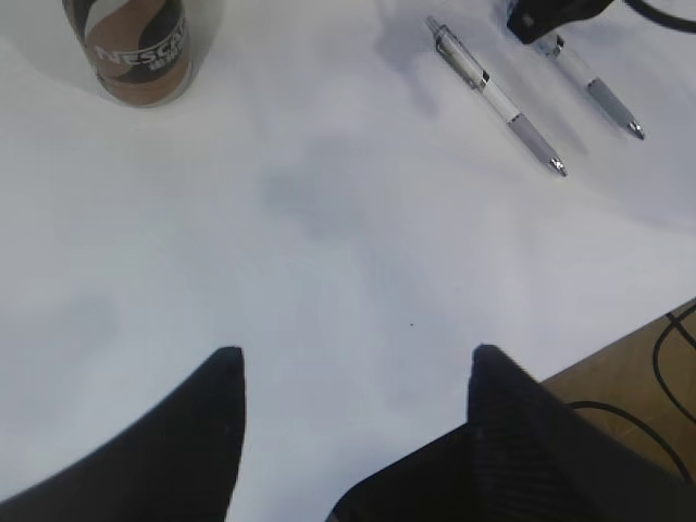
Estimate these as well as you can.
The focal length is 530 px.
If the hand keeps moving straight where it points, how far until the fingertips are level with the bottle?

About 18 cm

Need the left-right offset of the bottle wrt the fingertips.

Left: 11 cm

On the wrist camera, does the arm need to shift up or down to be pointed dead at the bottle?

Up

